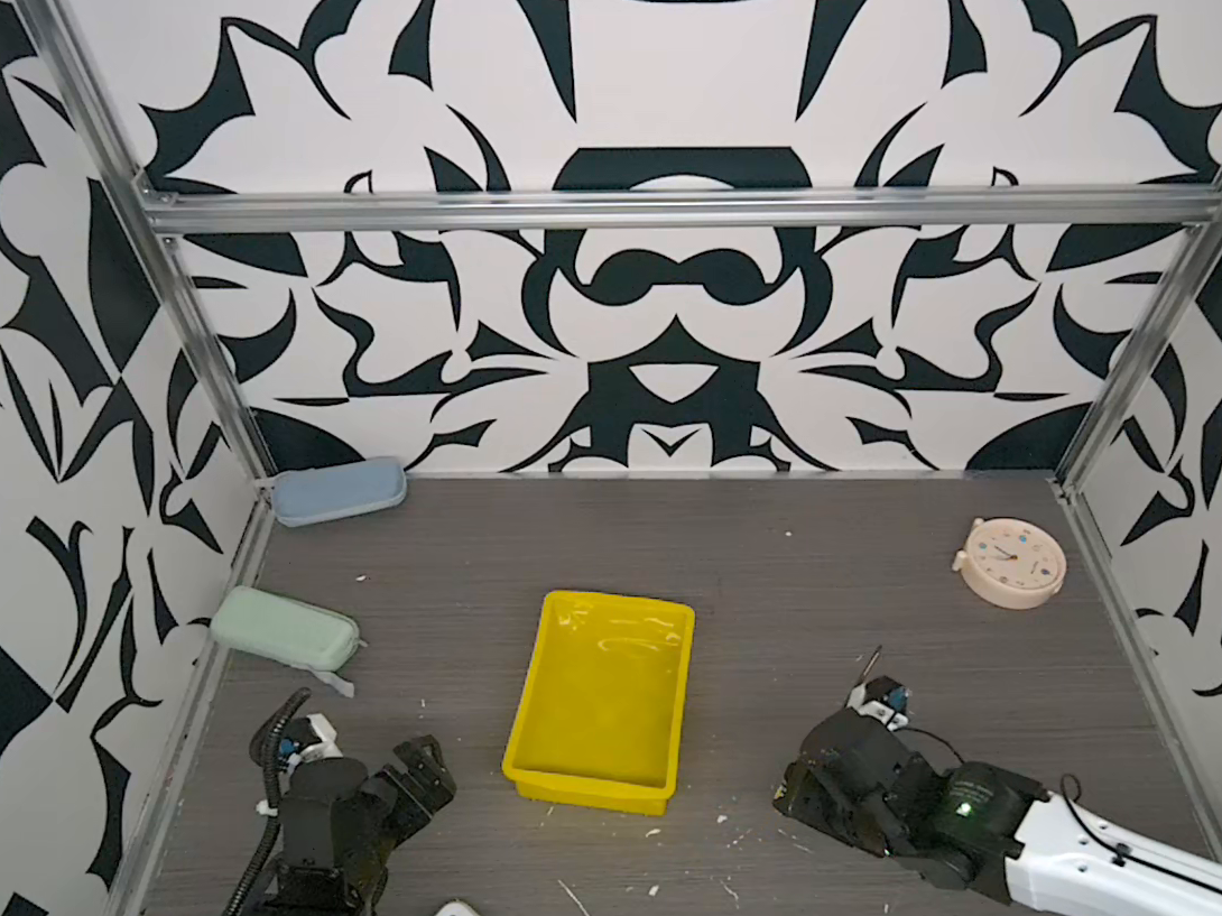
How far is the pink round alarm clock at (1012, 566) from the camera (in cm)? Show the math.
Endpoints: (967, 539), (1057, 593)
Actual size ≈ 12.8 cm
Size in pixels = √((1057 - 967)² + (593 - 539)²) = 105 px
Focal length ≈ 850 px
Distance from the camera = focal length · actual size / size in pixels = 850 · 12.8 / 105 = 103.6 cm
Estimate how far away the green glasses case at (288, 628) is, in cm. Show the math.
Endpoints: (217, 611), (358, 646)
Actual size ≈ 18.8 cm
Size in pixels = √((358 - 217)² + (646 - 611)²) = 145 px
Distance from the camera = focal length · actual size / size in pixels = 850 · 18.8 / 145 = 110.2 cm
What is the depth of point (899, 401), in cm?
118.8
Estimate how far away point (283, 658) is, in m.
1.018
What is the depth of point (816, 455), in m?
1.267
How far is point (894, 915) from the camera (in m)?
0.848
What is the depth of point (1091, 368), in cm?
114.3
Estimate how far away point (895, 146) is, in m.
0.920
